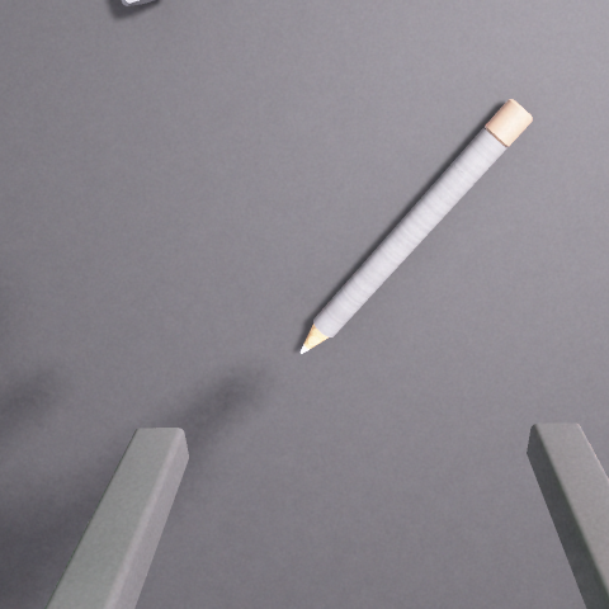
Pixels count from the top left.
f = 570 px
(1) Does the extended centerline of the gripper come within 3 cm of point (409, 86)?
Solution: No.
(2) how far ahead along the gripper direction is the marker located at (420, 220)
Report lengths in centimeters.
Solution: 13.2 cm.
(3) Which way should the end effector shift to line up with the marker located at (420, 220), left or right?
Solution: Right.
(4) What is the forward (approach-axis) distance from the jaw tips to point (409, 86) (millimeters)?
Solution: 145 mm.
